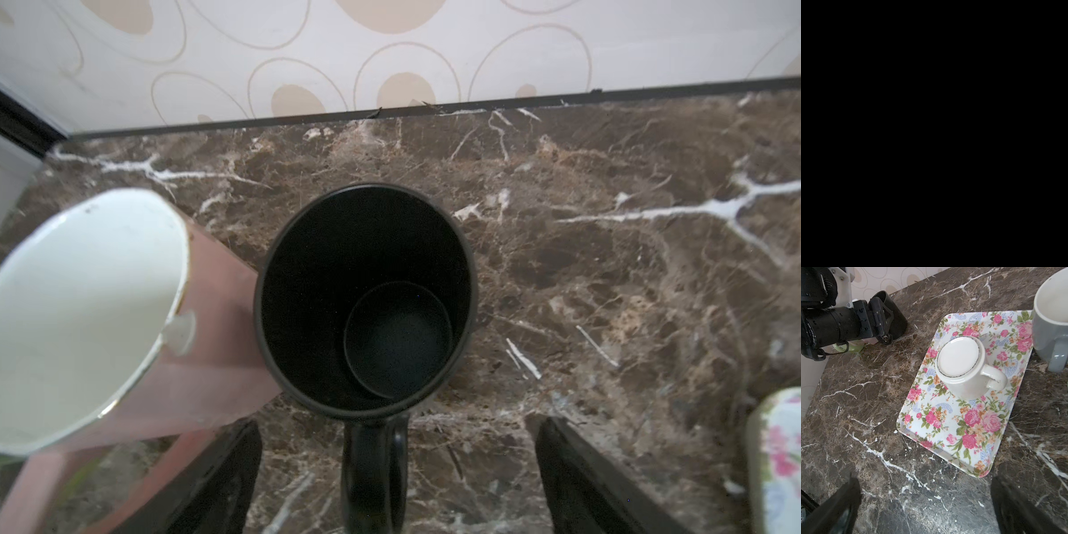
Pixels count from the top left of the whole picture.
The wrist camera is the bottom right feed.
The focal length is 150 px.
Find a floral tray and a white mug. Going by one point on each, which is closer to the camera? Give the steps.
Floral tray: at (956, 433), depth ≈ 28.1 cm
White mug: at (961, 369), depth ≈ 22.5 cm
Comparison: 22.5 < 28.1
Closer: white mug
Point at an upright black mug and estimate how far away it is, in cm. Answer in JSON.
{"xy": [898, 321], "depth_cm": 43.9}
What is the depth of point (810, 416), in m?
0.590
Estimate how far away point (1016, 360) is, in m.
0.271
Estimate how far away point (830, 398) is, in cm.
55.7
